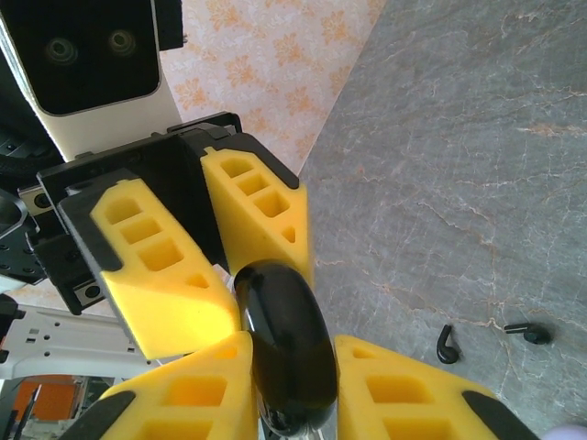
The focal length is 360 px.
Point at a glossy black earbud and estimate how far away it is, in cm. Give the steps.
Position in the image: (447, 353)
Opposite edges: (441, 332), (450, 363)
Size in pixels = sqrt((450 - 441)**2 + (363 - 332)**2) = 32 px
Real size ~ 2.6 cm
Distance from the camera = focal length * real size / size in pixels = 360 * 2.6 / 32 = 29.2 cm
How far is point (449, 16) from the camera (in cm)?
43.2
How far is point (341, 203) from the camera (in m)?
0.52
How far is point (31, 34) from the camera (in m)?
0.10
